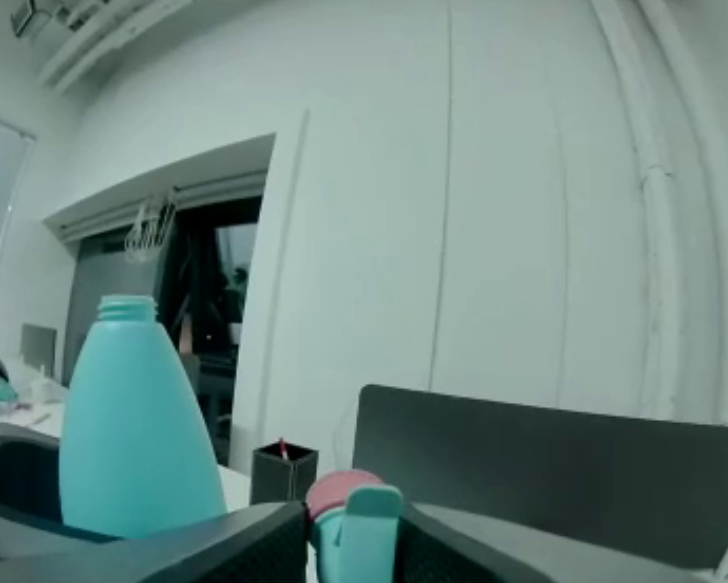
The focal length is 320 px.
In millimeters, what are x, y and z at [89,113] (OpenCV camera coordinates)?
(-2084, -1476, 1880)

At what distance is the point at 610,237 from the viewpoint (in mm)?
665

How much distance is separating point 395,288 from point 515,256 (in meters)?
0.30

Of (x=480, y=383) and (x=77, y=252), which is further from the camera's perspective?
(x=77, y=252)

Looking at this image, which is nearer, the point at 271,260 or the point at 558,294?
the point at 558,294

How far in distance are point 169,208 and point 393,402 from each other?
4.966 feet

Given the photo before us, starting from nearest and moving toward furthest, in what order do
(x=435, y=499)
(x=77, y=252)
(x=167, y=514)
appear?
(x=167, y=514), (x=435, y=499), (x=77, y=252)

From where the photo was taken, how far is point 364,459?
485 mm

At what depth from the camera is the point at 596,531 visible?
33.2 centimetres

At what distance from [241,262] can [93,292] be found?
130.3 centimetres

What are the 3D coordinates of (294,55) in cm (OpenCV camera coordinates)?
(-26.7, -96.0, 115.1)

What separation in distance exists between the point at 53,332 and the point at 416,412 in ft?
5.49

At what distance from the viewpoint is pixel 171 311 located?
1.43 metres

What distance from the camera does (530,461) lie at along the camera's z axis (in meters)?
0.40

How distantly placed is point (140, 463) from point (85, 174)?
240.8 cm

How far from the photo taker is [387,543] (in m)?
0.08

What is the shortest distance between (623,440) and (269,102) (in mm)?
1402

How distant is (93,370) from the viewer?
0.10 m

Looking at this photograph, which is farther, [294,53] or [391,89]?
[294,53]

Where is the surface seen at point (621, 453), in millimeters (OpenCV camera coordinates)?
(371, 215, 347)

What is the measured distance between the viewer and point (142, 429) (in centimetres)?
9.8

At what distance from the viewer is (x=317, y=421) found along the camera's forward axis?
2.561 feet

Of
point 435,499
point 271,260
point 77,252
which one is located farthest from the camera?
point 77,252
